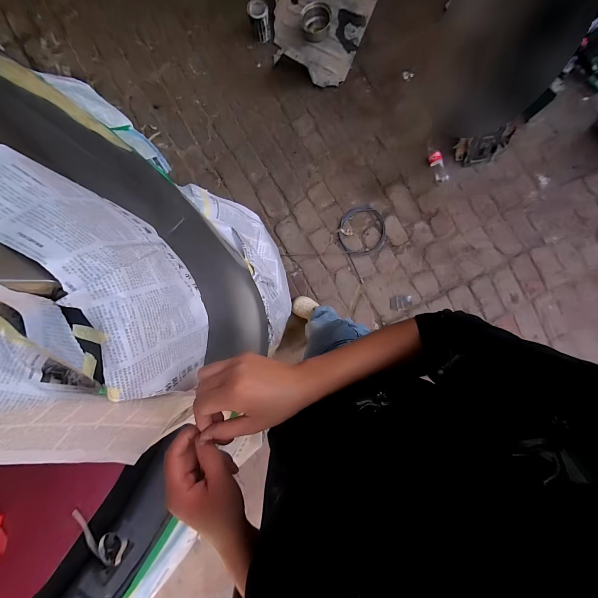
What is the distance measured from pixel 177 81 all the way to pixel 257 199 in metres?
0.776

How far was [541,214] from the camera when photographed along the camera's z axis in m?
1.434

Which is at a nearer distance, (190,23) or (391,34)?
(190,23)

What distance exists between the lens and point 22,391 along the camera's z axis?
0.295 m

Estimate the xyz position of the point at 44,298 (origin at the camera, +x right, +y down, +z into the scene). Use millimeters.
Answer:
(-252, 0, 269)

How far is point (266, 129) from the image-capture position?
1456 millimetres

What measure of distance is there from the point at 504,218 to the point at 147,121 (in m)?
1.986

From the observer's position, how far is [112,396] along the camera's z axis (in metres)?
0.274

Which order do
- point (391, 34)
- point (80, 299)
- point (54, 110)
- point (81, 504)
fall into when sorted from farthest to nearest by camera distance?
point (391, 34), point (81, 504), point (54, 110), point (80, 299)

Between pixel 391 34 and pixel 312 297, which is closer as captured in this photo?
pixel 312 297

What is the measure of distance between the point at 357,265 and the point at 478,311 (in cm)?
65.9

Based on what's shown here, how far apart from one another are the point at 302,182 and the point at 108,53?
1.284 m

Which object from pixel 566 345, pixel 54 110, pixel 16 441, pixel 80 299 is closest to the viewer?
pixel 80 299

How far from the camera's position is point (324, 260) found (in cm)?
143.9

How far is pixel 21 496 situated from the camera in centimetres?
75.8

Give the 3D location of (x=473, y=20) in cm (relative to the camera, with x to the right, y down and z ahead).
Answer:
(97.9, -156.3, 152.1)

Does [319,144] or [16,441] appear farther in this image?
[319,144]

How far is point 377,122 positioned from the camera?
1435 millimetres

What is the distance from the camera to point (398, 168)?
143.9 centimetres

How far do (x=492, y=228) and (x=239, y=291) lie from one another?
143.3cm

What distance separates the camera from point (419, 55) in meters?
1.972

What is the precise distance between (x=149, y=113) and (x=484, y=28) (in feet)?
6.089

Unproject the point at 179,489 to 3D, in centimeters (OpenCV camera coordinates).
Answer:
(-12.3, 19.6, 28.0)
